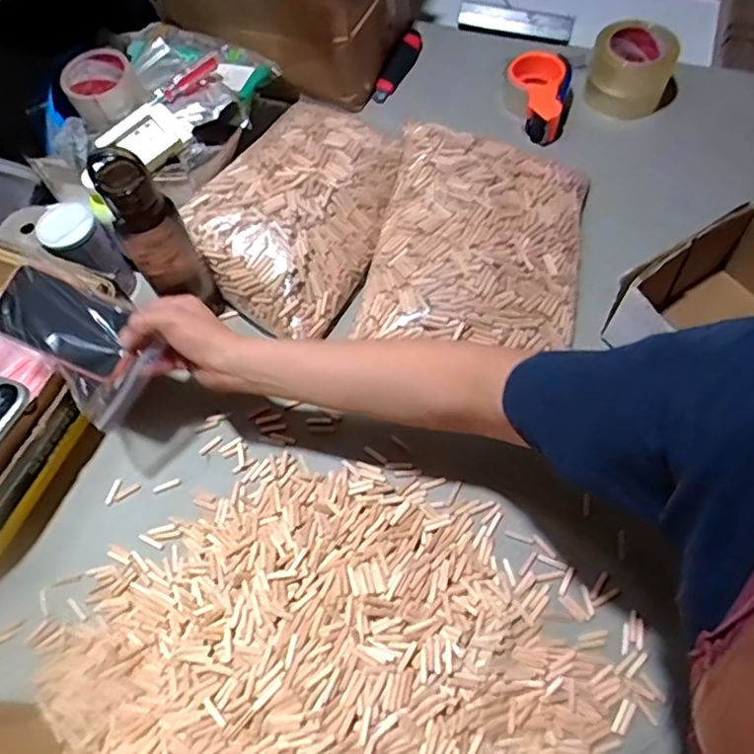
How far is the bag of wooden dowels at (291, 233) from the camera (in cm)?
76.3
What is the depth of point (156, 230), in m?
0.62
